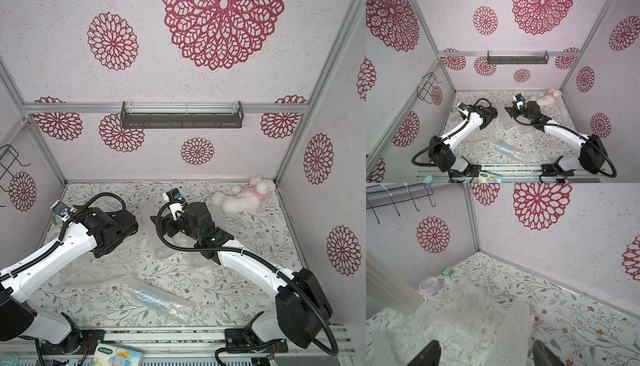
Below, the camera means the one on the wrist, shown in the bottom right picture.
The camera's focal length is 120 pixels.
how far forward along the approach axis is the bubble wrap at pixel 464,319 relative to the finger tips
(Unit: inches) ~10.2 in
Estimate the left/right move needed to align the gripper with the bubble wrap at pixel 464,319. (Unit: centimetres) Left: 8.0 cm
